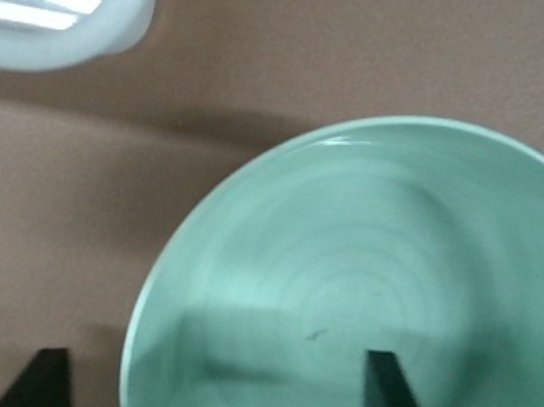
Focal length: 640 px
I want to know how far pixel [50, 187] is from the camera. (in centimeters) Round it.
roughly 17 centimeters
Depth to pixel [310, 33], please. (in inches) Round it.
roughly 7 inches
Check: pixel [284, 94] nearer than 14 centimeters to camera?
no
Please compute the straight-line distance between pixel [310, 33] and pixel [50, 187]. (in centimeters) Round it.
roughly 8 centimeters
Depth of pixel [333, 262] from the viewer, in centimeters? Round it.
roughly 18 centimeters
